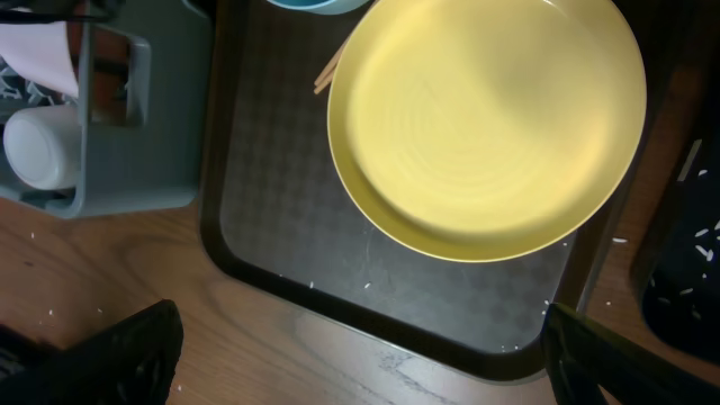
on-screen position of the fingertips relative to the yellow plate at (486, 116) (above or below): below
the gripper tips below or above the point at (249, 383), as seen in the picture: above
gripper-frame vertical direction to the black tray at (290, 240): down
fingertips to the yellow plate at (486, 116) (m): 0.189
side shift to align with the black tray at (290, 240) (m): 0.056 left
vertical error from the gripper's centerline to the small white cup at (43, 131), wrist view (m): 0.014 up
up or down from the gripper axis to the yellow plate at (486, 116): up
